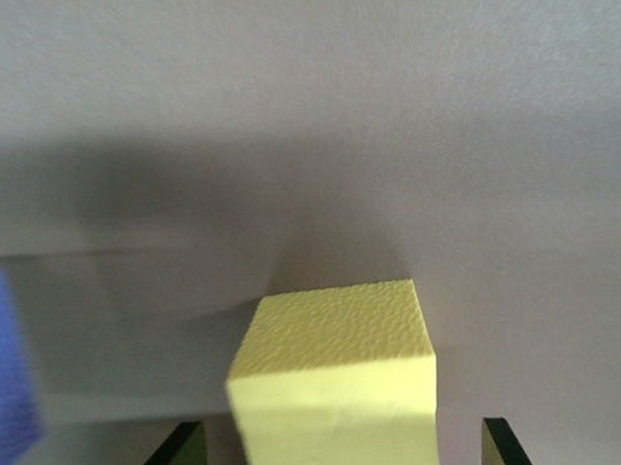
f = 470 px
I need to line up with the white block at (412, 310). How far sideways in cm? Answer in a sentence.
I can't spot any white block.

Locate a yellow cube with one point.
(337, 431)

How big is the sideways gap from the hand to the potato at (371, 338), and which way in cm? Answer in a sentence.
I can't see the potato here.

